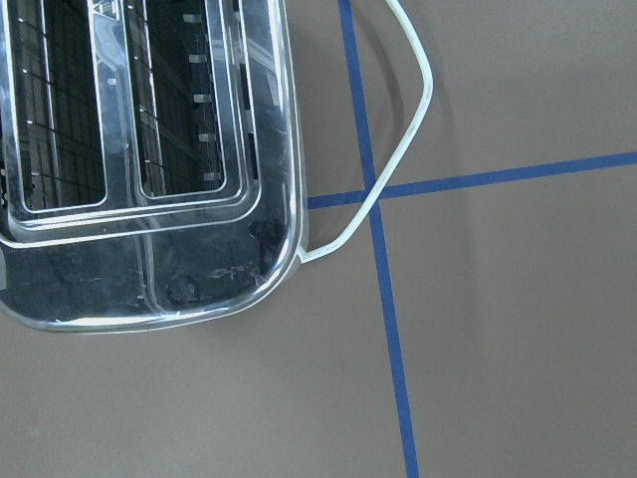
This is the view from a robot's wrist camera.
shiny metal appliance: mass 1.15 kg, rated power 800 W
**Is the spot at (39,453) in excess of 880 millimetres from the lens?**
Nope.

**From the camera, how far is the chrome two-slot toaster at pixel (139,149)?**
Around 207 millimetres.

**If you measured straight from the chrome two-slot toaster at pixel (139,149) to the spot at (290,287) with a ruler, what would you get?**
Around 205 millimetres.

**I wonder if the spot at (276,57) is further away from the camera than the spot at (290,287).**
Nope.

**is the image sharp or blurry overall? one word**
Sharp

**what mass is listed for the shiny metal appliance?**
1.15 kg

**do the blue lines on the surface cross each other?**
Yes, two blue lines cross on the surface.

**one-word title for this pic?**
Toaster

